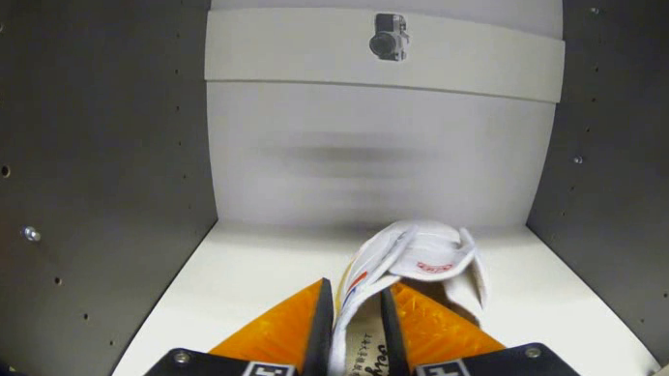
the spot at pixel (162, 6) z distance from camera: 16 centimeters
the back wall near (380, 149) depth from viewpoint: 28 centimeters
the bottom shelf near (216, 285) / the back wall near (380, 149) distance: 20 centimeters
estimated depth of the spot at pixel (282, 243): 30 centimeters
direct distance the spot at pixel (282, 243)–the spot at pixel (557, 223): 27 centimeters
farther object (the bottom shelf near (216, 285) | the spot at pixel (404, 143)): The spot at pixel (404, 143)
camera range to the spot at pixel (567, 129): 24 centimeters
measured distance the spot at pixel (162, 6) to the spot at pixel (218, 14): 8 centimeters
